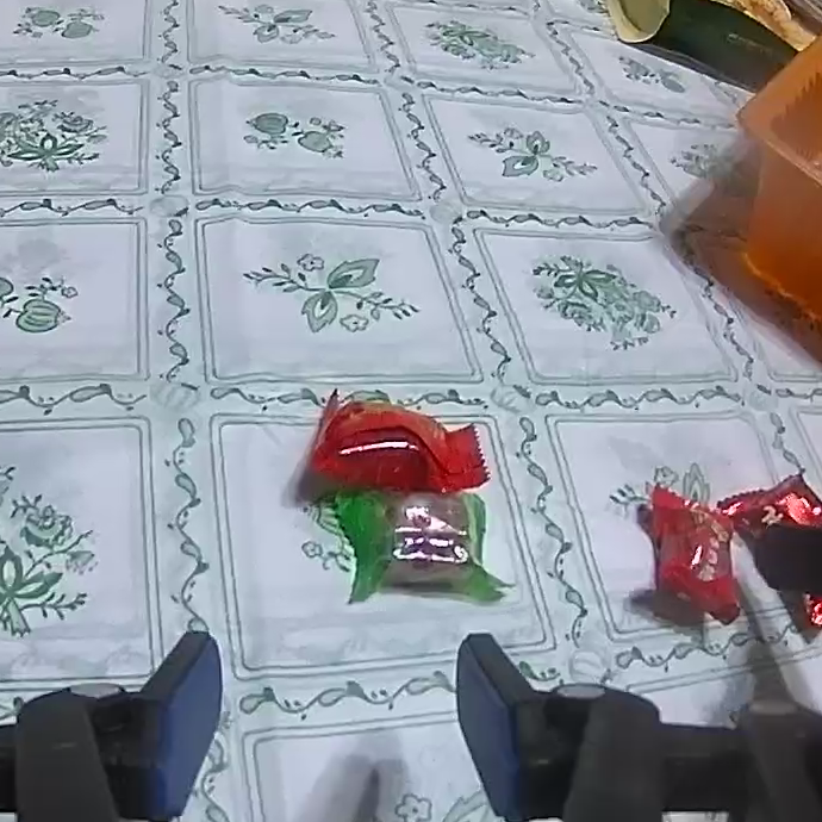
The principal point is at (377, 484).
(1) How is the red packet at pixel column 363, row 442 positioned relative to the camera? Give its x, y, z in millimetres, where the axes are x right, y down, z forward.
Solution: (5, 2, 230)
